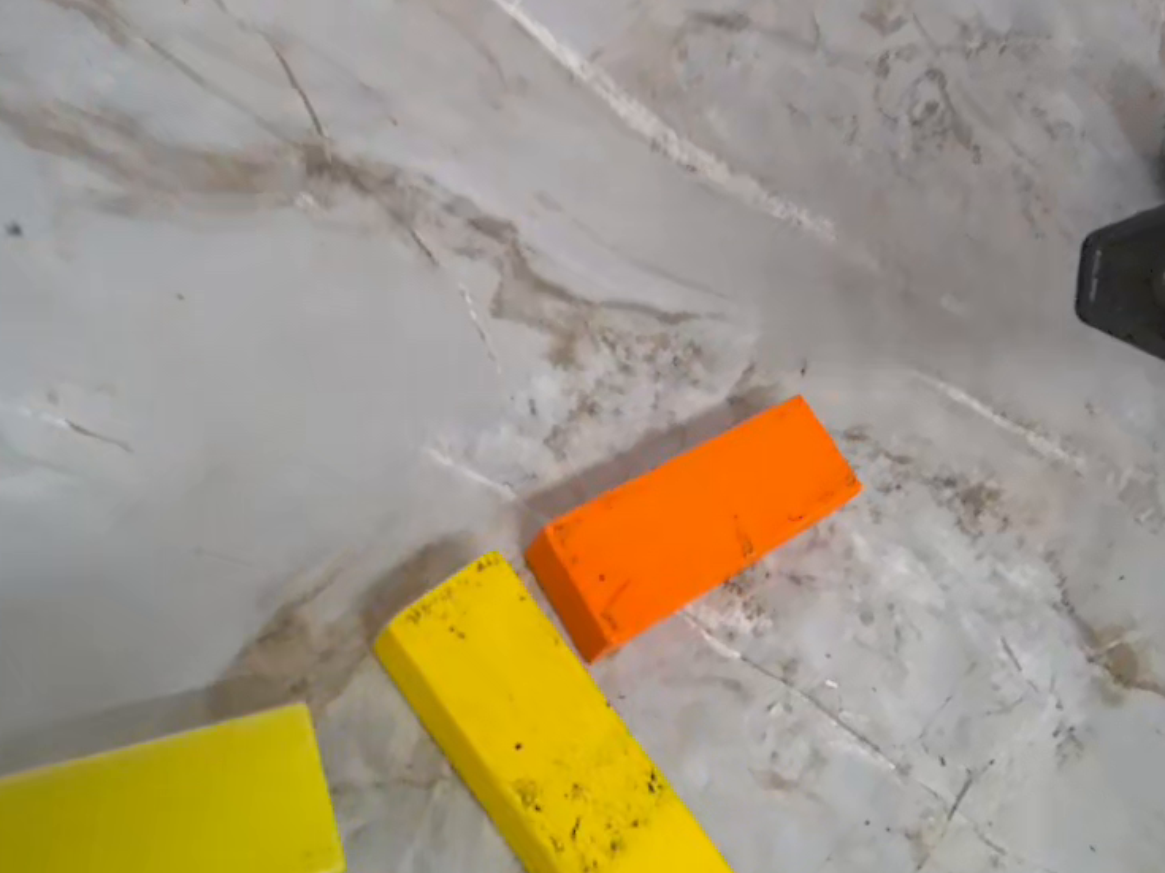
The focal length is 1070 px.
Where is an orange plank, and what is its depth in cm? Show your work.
Position in the image: (647, 545)
Edges: (659, 467), (727, 580)
Size in pixels = sqrt((727 - 659)^2 + (580 - 467)^2) = 132 px
Actual size: about 2.9 cm
Distance = focal length * actual size / size in pixels = 1070 * 2.9 / 132 = 23.5 cm
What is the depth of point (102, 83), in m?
0.252
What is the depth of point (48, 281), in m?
0.225
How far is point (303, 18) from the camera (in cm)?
28.8
